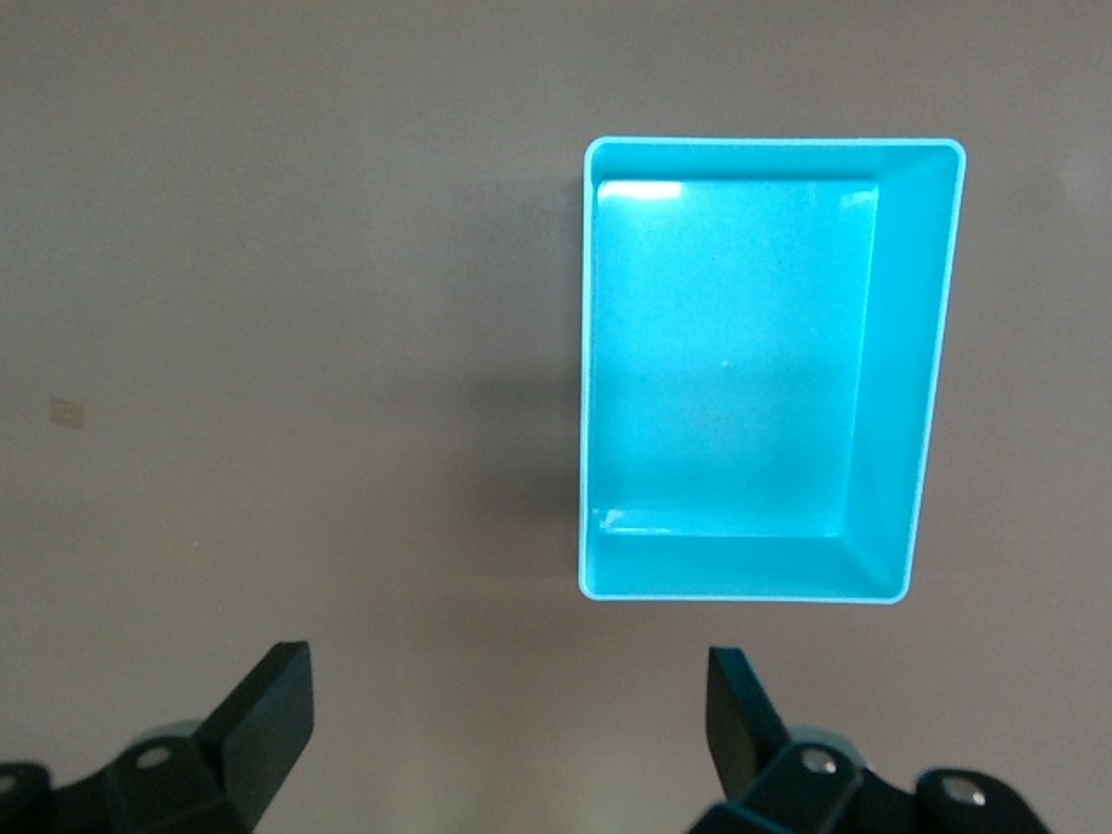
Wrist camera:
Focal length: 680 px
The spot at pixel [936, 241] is 9.6 centimetres above the table.
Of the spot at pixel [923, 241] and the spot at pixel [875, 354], the spot at pixel [923, 241] is higher.
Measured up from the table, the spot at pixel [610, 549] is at 3.2 centimetres.
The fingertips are 40.5 centimetres off the table.
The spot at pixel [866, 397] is 2.0 centimetres above the table.
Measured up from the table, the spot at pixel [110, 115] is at 0.0 centimetres.
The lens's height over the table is 55.1 centimetres.
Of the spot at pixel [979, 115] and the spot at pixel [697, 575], the spot at pixel [979, 115] is lower.
